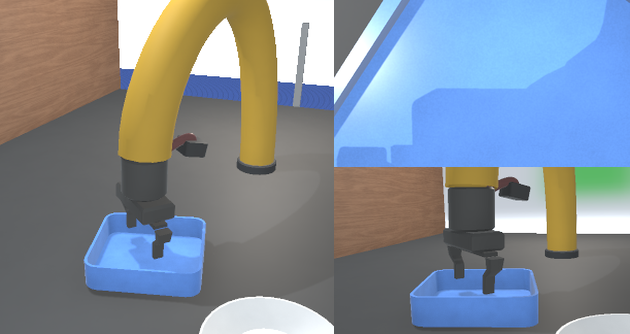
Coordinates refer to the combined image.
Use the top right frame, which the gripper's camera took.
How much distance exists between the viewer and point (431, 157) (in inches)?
6.48

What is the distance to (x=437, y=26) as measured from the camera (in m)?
0.153

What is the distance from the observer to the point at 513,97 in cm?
16.1

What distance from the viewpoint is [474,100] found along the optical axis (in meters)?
0.160

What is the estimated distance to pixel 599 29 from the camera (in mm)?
157

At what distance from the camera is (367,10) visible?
153mm

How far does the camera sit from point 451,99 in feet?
0.523
